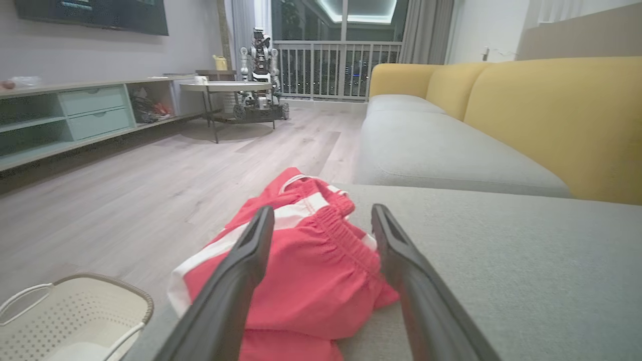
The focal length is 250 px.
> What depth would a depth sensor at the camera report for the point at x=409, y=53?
133.6 inches
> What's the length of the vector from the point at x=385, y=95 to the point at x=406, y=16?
63.2 inches
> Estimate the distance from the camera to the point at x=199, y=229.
39.9 inches
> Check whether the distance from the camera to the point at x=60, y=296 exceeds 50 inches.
no
